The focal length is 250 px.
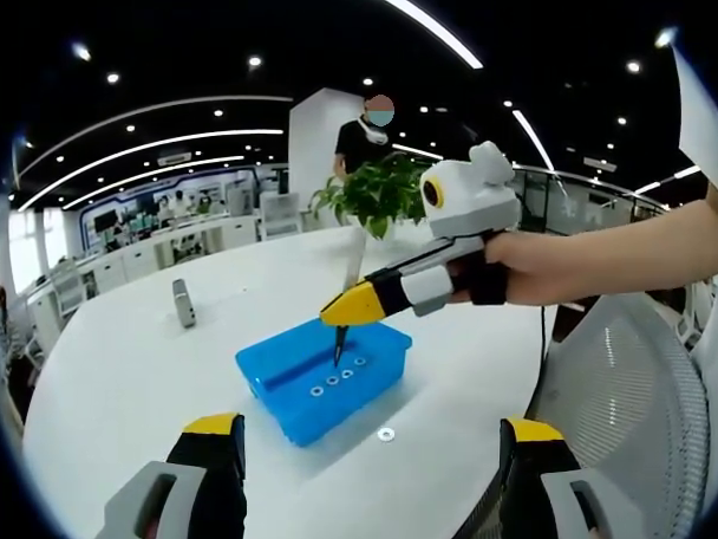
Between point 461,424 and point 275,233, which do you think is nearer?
point 461,424

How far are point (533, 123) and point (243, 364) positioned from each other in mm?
4684

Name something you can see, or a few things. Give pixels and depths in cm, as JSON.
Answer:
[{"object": "blue container", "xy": [285, 407], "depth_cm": 22.7}]

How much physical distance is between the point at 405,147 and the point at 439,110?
1.355 m

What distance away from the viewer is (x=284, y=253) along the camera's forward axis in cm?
87.9

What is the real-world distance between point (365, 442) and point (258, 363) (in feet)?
0.483

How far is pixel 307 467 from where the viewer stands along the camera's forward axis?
0.532 feet

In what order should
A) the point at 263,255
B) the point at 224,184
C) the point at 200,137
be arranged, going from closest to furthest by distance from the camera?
the point at 263,255
the point at 200,137
the point at 224,184

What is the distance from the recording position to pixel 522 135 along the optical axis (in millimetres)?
3422

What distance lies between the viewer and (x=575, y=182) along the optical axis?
3.629 meters

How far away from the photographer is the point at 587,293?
0.138 metres

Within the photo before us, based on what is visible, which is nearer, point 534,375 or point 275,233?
point 534,375

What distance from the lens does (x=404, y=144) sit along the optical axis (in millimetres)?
4608

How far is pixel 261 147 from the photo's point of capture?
508.7cm

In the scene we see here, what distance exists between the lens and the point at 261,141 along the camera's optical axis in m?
4.909

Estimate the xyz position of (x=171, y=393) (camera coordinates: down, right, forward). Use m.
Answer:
(0.151, -0.253, 0.230)

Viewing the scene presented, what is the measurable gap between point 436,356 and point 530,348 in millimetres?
161

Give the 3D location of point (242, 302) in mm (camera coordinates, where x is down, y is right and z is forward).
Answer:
(64, -252, 493)
